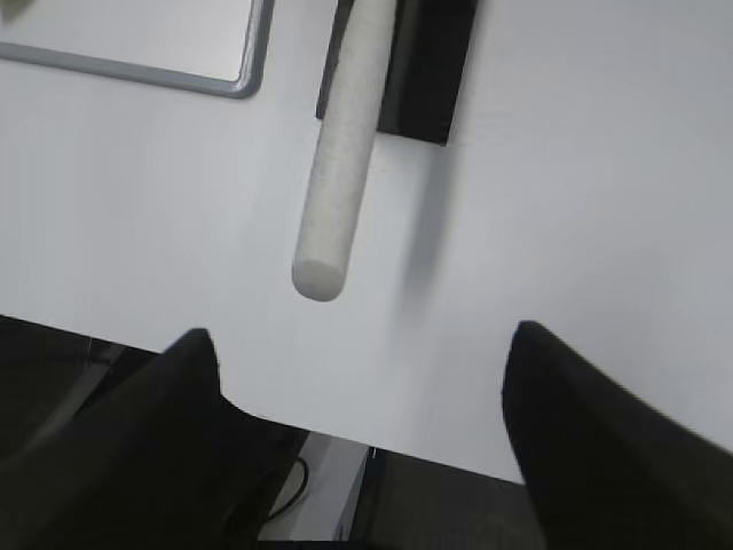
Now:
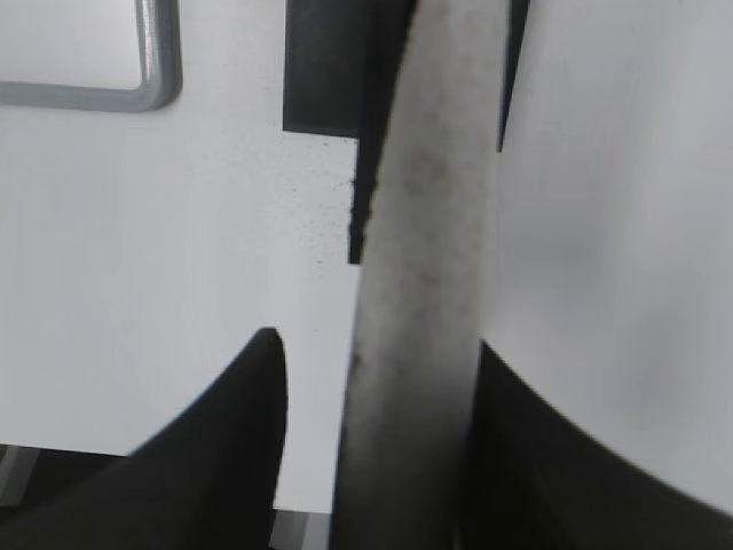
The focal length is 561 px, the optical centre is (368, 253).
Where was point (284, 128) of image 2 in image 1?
[316, 116]
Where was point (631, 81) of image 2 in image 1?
[528, 110]
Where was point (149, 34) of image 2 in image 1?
[248, 52]
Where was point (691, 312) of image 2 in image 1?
[577, 276]
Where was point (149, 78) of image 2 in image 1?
[244, 71]
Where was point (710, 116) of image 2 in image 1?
[578, 136]
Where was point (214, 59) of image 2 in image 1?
[282, 71]
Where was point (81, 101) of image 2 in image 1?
[199, 85]
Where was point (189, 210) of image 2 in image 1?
[246, 163]
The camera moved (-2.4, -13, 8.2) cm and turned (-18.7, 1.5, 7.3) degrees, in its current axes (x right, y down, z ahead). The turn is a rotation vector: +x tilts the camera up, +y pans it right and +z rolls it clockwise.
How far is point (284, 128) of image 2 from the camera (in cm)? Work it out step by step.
Same point in image 1: (316, 116)
Lens distortion: small
Corrected for the turn = (316, 116) rotated by (18.7, -1.5, -7.3) degrees = (260, -93)
Disparity in y = -93 - 128 = -221 px
Pixels from centre = -93 - 253 = -346 px
Depth = (focal length · move down - pixels from centre · move ahead) / disparity = (561 · (-13) - (-346) · 8.2) / (-221) = (-7293 - (-2837.2)) / (-221) = -4455.8 / (-221) = 20.2 cm
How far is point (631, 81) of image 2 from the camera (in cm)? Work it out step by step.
Same point in image 1: (528, 110)
Lens distortion: small
Corrected for the turn = (528, 110) rotated by (18.7, -1.5, -7.3) degrees = (501, -132)
Disparity in y = -132 - 81 = -213 px
Pixels from centre = -132 - 253 = -385 px
Depth = (focal length · move down - pixels from centre · move ahead) / disparity = (561 · (-13) - (-385) · 8.2) / (-213) = (-7293 - (-3157)) / (-213) = -4136 / (-213) = 19.4 cm
